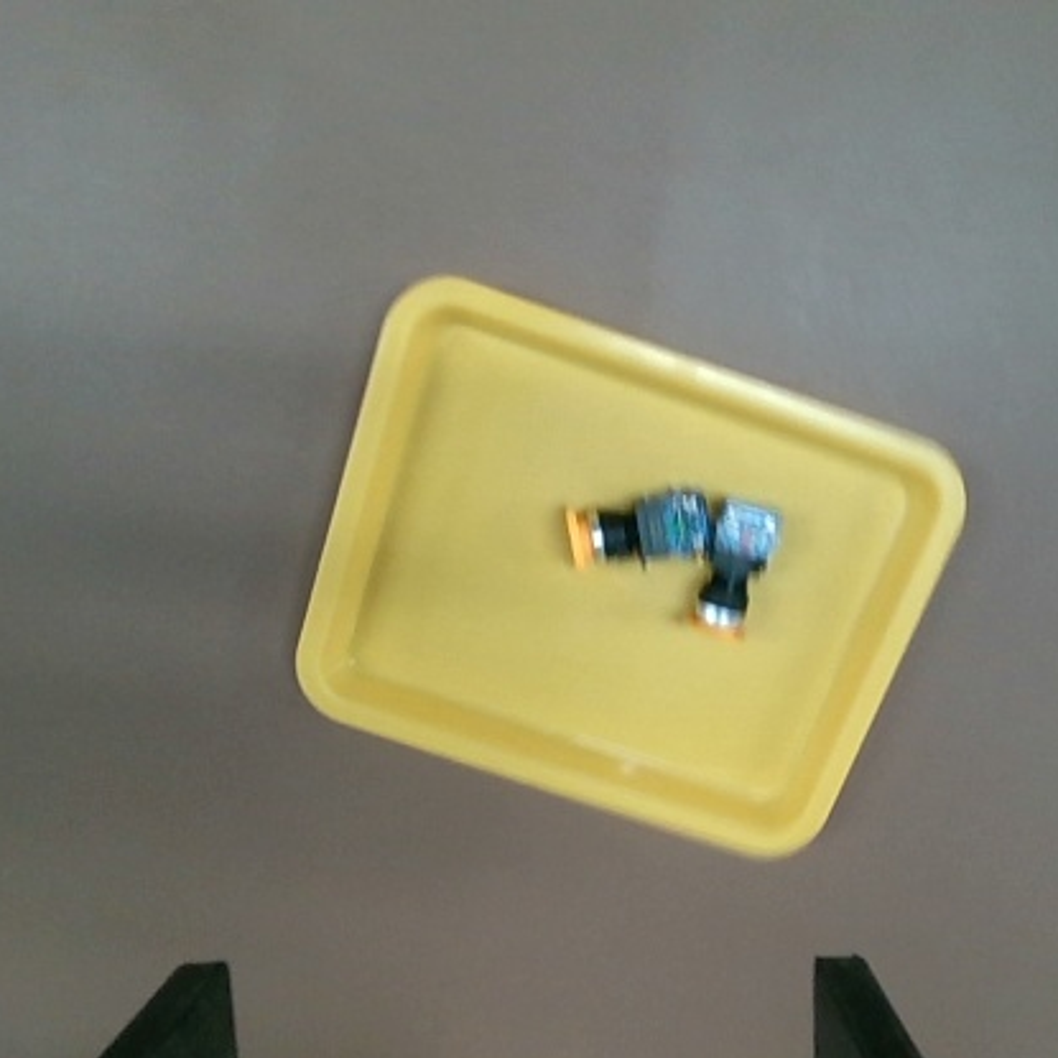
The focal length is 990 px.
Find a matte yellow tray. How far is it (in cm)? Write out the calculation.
Pixel: (457, 638)
Endpoints: (342, 480), (894, 669)
Size in pixels = sqrt((894 - 342)^2 + (669 - 480)^2) = 583 px
Actual size: about 33.4 cm
Distance = focal length * actual size / size in pixels = 990 * 33.4 / 583 = 56.7 cm
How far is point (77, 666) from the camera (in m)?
0.61
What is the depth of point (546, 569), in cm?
59.2
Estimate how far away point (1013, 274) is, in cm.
53.4
